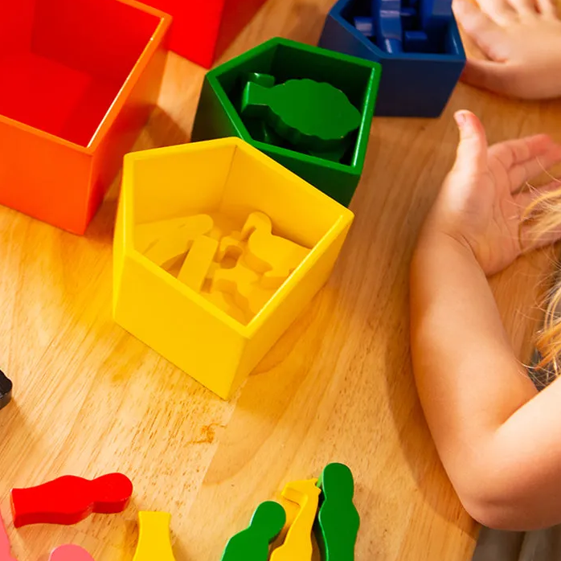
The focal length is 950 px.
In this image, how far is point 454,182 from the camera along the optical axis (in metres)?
0.77

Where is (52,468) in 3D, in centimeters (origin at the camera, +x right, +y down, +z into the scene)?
(-14, 12, 59)

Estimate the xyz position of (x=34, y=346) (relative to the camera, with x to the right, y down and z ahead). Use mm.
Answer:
(-163, 43, 639)

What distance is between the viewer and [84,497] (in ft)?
1.89

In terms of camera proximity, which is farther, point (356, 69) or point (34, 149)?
point (356, 69)

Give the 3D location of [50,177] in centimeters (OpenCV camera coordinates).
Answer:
(-16, -7, 65)

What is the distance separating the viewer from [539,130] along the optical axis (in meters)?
0.87

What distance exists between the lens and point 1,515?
0.57m

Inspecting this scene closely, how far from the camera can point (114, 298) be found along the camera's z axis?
0.66 meters

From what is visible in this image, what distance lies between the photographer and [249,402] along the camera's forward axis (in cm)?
65

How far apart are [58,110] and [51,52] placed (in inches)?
2.2

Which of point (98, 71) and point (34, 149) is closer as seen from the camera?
point (34, 149)

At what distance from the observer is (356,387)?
2.22ft

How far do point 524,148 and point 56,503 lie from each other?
0.50 meters

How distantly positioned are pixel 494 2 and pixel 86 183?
0.49m

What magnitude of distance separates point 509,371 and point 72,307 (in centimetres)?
32

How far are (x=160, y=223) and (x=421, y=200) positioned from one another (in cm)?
23

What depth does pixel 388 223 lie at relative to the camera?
2.52 ft

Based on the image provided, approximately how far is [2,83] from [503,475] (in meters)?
0.47

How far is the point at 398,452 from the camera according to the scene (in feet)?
2.16
